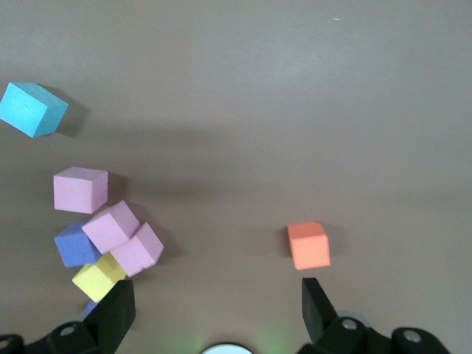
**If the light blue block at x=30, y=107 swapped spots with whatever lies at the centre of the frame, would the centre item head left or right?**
left

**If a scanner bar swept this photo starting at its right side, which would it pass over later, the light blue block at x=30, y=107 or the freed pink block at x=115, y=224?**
the light blue block

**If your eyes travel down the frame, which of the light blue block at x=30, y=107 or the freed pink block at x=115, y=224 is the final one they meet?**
the freed pink block

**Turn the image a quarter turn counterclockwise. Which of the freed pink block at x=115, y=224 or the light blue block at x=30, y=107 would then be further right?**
the freed pink block

